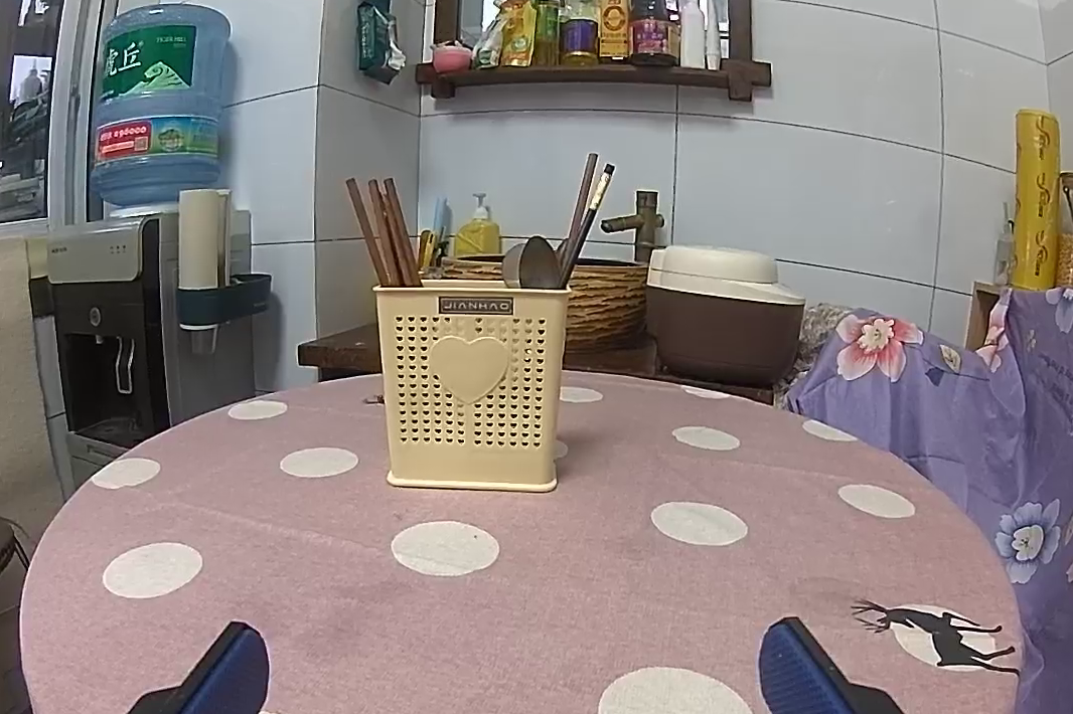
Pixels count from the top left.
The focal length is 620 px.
Prompt: Planning a pinch grasp on the perforated cream holder: how wide is it, in meters? Number only.
Response: 0.130

Prompt: Which object lies further away from the lens, the table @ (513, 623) or the perforated cream holder?
Response: perforated cream holder

